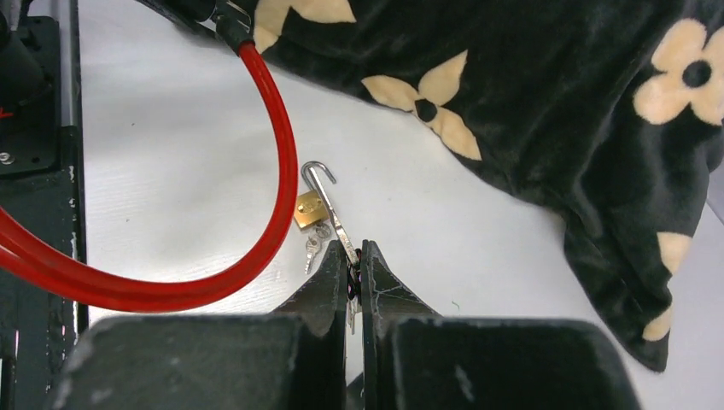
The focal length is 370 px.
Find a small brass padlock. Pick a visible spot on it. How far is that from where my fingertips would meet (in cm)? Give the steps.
Where the fingertips would meet: pixel (356, 247), depth ~ 15.0 cm
Small brass padlock: pixel (310, 211), depth ~ 35.7 cm
Forward = object depth - fingertip depth = 35.7 - 15.0 = 20.7 cm
Right of the fingertips ~ -4.6 cm
Down from the fingertips ~ -1.2 cm
Distance = sqrt(forward**2 + right**2 + down**2) = sqrt(20.7**2 + (-4.6)**2 + (-1.2)**2) = 21.2 cm
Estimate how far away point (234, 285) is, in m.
0.188
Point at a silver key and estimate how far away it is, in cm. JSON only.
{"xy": [312, 243], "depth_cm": 35.4}
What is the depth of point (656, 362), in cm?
35.5
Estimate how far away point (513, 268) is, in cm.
38.4
